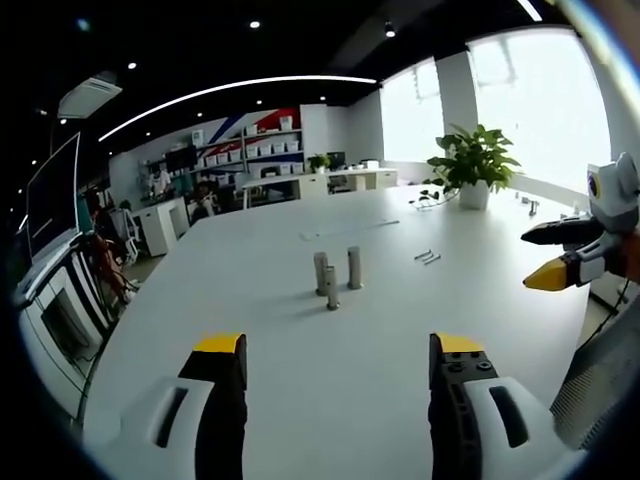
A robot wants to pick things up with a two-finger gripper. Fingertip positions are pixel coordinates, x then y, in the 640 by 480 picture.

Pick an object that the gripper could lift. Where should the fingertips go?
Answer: [[319, 291], [343, 286]]

